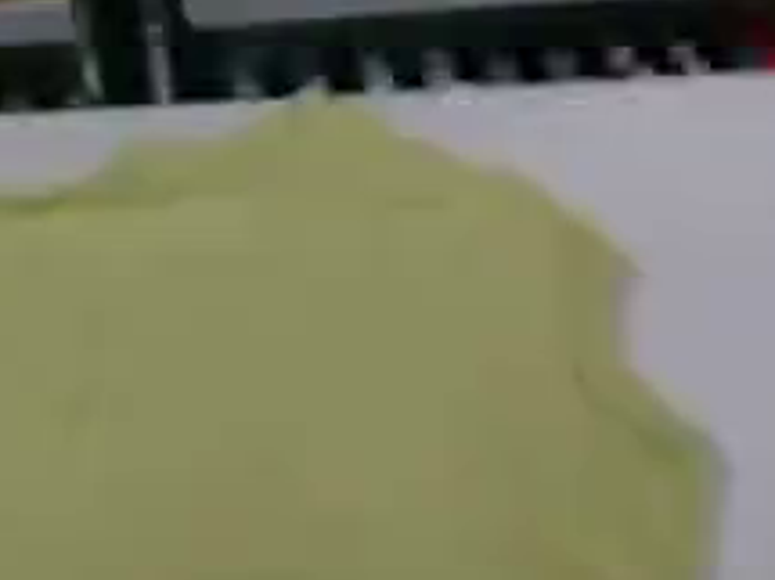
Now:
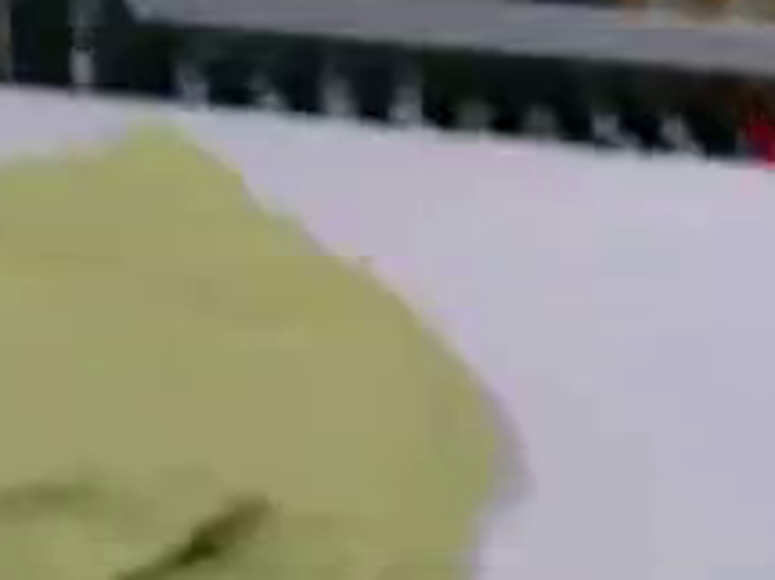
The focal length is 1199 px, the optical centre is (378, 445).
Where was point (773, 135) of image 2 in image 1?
[772, 42]
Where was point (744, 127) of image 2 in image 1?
[745, 40]
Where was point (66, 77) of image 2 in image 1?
[146, 91]
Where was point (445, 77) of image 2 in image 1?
[470, 38]
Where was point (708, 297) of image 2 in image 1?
[740, 183]
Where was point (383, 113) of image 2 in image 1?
[419, 80]
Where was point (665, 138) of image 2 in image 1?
[674, 62]
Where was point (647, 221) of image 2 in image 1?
[682, 133]
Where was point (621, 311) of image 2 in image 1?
[676, 203]
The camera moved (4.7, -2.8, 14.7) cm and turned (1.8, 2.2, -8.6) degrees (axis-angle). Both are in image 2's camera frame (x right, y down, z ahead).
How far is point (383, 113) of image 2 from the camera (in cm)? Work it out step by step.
Match in image 1: (419, 80)
Lens distortion: small
Corrected for the turn = (419, 80) rotated by (-1.8, -2.2, 8.6) degrees = (424, 128)
Shift in x = 424 - 383 = 41 px
Pixels from centre = 424 - 378 = 46 px
Depth = (focal length × move right - pixels from centre × move ahead) / shift = (1199 × 4.7 - 46 × 14.7) / 41 = (5635.3 - 676.2) / 41 = 4959.1 / 41 = 121.0 cm
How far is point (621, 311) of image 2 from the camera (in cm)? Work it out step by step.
Match in image 1: (676, 203)
Lens distortion: small
Corrected for the turn = (676, 203) rotated by (-1.8, -2.2, 8.6) degrees = (656, 287)
Shift in x = 656 - 621 = 35 px
Pixels from centre = 656 - 378 = 278 px
Depth = (focal length × move right - pixels from centre × move ahead) / shift = (1199 × 4.7 - 278 × 14.7) / 35 = (5635.3 - 4086.6) / 35 = 1548.7 / 35 = 44.2 cm
